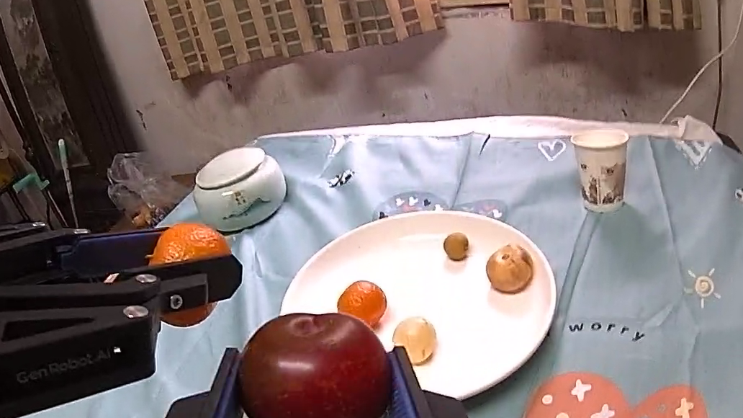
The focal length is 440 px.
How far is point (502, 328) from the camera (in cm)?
35.9
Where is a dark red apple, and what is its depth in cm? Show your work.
Position in the image: (314, 374)
Endpoints: (240, 386), (390, 384)
Size in the image = √((390 − 240)² + (386 − 384)²) = 150 px
True size ≈ 3.6 cm
Depth = focal length × true size / size in the image = 440 × 3.6 / 150 = 10.6 cm
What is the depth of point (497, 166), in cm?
56.5
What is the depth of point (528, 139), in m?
0.592
